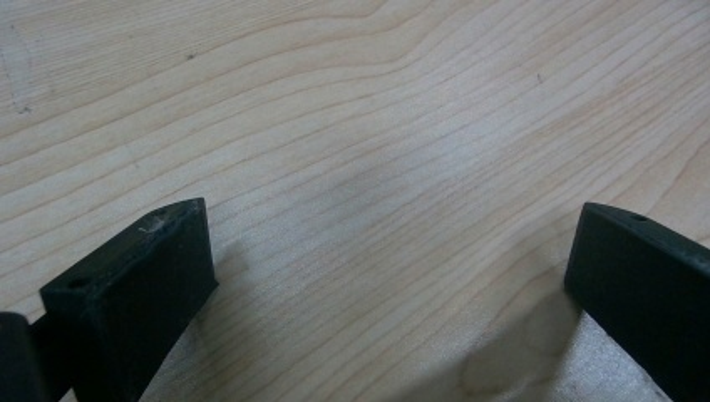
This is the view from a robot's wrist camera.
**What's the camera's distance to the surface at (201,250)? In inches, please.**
approx. 3.2 in

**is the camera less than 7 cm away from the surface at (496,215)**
no

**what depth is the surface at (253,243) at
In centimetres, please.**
approx. 9.9 cm

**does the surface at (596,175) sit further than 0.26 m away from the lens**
no

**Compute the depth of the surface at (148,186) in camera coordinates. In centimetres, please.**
approx. 10.7 cm

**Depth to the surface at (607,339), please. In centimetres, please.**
approx. 8.9 cm

